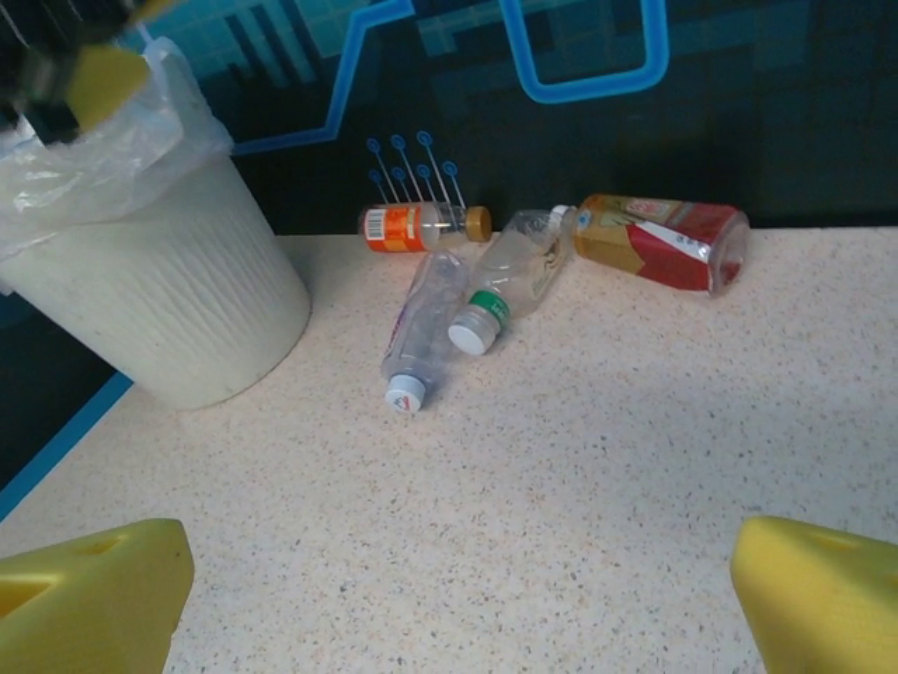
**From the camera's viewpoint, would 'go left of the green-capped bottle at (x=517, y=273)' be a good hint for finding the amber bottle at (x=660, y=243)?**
no

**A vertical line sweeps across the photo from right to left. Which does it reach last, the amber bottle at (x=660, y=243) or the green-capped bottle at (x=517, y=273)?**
the green-capped bottle

